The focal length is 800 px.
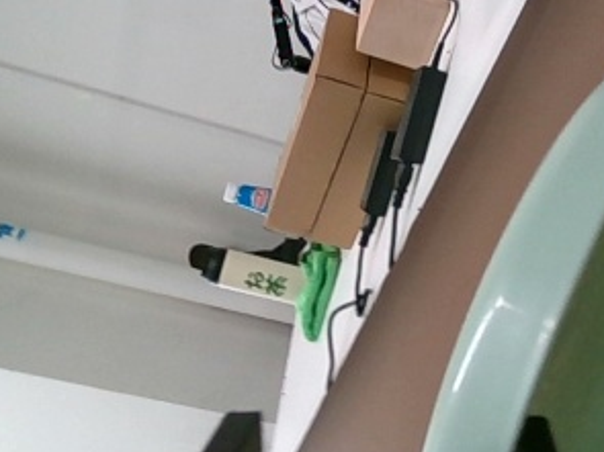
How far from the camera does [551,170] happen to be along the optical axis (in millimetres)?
173

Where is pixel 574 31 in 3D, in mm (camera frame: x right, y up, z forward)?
(169, 121, 468)

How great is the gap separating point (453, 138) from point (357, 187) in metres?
0.398

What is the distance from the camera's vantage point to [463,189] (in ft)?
2.085

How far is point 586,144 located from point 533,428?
2.54 inches

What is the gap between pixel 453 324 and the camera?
0.579 metres

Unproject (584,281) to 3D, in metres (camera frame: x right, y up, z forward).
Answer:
(0.056, -0.011, 0.154)

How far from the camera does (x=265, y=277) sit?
1625 millimetres

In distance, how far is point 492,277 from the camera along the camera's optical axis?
0.550ft

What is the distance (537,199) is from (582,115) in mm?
28

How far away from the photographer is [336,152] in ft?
3.683

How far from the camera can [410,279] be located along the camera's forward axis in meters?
0.755

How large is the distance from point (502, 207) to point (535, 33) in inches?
5.12

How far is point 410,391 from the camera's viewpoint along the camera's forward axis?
25.40 inches

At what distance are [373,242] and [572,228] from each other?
902 millimetres

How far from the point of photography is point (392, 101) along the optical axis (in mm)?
1036

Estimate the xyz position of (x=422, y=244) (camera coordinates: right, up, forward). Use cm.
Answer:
(11.2, -1.7, 72.9)

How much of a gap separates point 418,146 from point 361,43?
188mm
